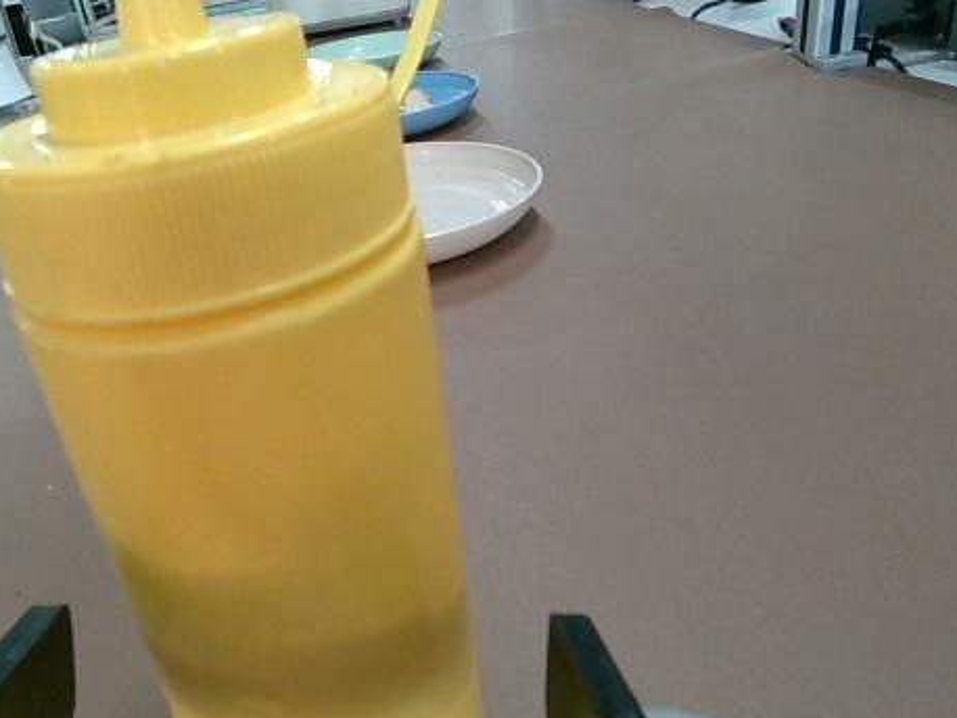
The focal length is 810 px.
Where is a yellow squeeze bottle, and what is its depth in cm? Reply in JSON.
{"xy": [201, 224], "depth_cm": 9.3}
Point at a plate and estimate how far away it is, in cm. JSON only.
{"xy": [475, 188], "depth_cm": 54.2}
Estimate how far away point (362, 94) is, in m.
0.101
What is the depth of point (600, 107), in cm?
70.8
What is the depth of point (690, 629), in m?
0.217
